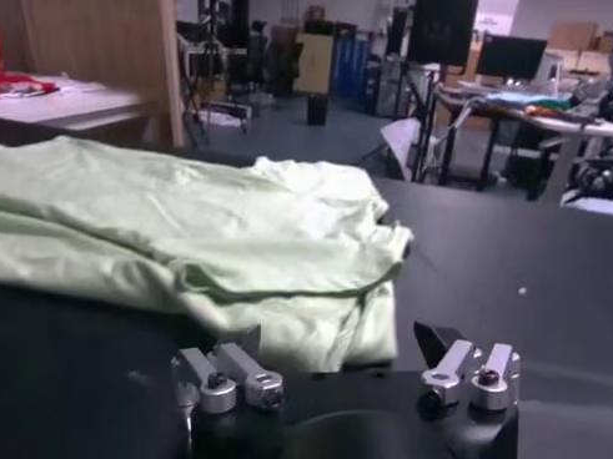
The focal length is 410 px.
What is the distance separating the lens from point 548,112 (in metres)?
1.485

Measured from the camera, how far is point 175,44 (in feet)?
3.619

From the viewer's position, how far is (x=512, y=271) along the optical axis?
387 mm

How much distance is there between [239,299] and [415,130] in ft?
11.031

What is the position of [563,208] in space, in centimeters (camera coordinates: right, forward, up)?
(36.0, 56.0, 2.9)

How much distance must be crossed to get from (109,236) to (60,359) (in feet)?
0.353

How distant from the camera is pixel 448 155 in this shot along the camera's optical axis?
2162 millimetres

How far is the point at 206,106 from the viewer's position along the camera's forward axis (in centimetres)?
483.6

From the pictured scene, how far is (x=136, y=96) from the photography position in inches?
47.87

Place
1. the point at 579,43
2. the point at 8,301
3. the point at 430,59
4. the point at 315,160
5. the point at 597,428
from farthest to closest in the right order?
the point at 579,43 > the point at 315,160 > the point at 430,59 > the point at 8,301 > the point at 597,428

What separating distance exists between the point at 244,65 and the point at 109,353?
644.3 centimetres

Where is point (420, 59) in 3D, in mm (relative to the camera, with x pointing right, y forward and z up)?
(586, 2104, 877)

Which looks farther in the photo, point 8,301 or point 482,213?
point 482,213

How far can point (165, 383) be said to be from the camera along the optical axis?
23.8 cm

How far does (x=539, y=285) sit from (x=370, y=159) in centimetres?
358.5

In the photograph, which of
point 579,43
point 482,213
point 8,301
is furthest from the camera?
point 579,43

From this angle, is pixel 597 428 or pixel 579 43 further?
pixel 579 43

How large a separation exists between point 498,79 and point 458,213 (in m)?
3.877

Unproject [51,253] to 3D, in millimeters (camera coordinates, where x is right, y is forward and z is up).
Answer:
(-196, 319, -19)

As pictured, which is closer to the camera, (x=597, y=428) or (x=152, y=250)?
(x=597, y=428)

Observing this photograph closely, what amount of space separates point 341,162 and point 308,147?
22.81 inches

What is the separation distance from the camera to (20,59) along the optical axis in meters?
1.513

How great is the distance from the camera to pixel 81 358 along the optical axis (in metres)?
0.252
